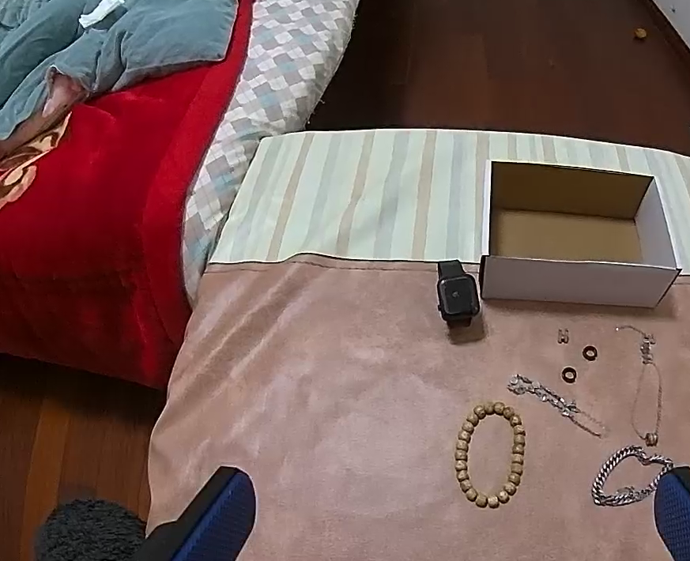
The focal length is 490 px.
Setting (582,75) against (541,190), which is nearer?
(541,190)

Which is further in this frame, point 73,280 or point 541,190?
point 73,280

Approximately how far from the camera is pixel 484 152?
550 millimetres

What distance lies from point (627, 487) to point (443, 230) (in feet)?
1.015

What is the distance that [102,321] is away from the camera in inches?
24.77

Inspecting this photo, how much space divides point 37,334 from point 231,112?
1.572 feet

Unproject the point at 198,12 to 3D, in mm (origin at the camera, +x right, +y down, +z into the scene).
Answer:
(-269, -449, 707)

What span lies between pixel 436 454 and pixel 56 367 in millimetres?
1084

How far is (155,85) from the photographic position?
27.48 inches

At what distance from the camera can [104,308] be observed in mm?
612

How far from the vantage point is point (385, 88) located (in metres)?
1.384

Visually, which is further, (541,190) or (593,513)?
(541,190)

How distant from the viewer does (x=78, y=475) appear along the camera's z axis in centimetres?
90.8

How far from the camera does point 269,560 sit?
34.8 cm

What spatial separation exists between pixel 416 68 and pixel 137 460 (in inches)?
52.19

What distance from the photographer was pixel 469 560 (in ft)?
1.047

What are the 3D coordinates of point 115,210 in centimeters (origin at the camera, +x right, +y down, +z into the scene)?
(-28.3, -8.8, 54.1)

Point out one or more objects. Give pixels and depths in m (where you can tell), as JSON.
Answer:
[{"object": "watch", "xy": [457, 295], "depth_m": 0.399}, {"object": "bead bracelet", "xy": [489, 454]}, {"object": "empty box", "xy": [575, 283], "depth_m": 0.393}]
